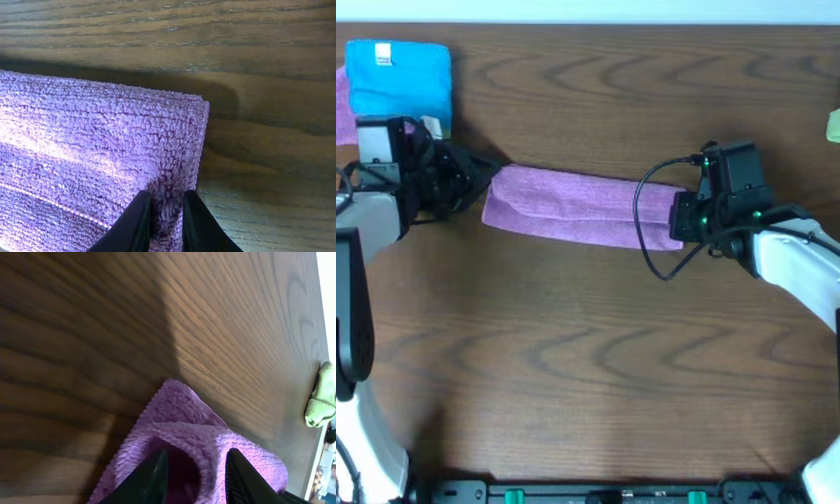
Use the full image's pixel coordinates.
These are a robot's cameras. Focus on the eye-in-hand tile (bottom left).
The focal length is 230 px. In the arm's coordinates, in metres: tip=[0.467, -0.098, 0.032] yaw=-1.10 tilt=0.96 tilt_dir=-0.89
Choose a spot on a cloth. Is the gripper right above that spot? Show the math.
Cloth: pixel (178, 413)
Where the gripper would land: (131, 431)
Gap right in the image ≈ 0.032 m
Gap up in the image ≈ -0.001 m
Image right, in the arm's axes = (cos(yaw), sin(yaw)) = (cos(-1.10), sin(-1.10)) = (0.454, -0.891)
Image up, in the arm's axes = (-sin(yaw), cos(yaw)) = (0.891, 0.454)
Move = gap right · image right + gap up · image up = 0.032 · (0.454, -0.891) + (-0.001) · (0.891, 0.454) = (0.014, -0.029) m
Goal = tip + move = (0.467, -0.098) + (0.014, -0.029) = (0.481, -0.127) m
Distance to move = √(0.014² + (-0.029)²) = 0.032 m
Lined up (within 0.02 m)? 0.032 ≥ 0.02, so no
